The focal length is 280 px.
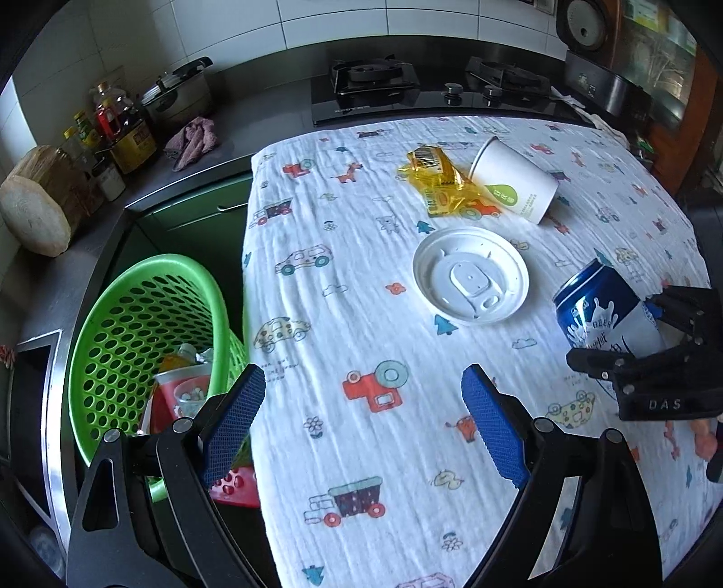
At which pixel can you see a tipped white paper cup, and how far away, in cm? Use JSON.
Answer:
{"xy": [514, 181], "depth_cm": 22.4}

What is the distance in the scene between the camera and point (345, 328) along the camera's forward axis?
8.36 inches

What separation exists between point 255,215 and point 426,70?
0.771 metres

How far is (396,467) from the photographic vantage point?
0.155 m

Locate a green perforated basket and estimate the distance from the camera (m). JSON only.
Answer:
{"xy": [149, 263], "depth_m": 0.261}

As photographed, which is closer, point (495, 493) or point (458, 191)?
point (495, 493)

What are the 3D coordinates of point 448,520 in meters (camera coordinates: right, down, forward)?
(0.055, 0.148, 0.130)

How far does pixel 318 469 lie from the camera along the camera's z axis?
6.22 inches

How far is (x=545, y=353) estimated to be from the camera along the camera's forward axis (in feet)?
0.599

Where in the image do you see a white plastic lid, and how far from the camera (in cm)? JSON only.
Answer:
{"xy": [469, 276], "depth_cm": 21.7}

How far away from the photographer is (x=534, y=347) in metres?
0.186

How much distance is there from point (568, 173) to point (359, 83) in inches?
19.95

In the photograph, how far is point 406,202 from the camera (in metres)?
0.283

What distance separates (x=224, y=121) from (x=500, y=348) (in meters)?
0.771

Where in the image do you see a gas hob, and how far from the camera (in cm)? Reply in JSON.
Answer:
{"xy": [374, 77], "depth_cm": 52.3}

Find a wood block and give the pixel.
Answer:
[36,213]

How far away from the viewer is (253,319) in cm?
22.5

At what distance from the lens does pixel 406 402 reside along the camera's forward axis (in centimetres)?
17.8

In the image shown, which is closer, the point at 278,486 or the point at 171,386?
the point at 278,486

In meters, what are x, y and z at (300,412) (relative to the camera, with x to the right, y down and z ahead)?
(-0.045, 0.085, 0.180)

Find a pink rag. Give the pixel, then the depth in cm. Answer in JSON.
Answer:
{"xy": [194, 143], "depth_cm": 45.3}

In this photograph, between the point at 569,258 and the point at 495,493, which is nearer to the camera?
the point at 495,493

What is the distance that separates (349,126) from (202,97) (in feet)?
1.753
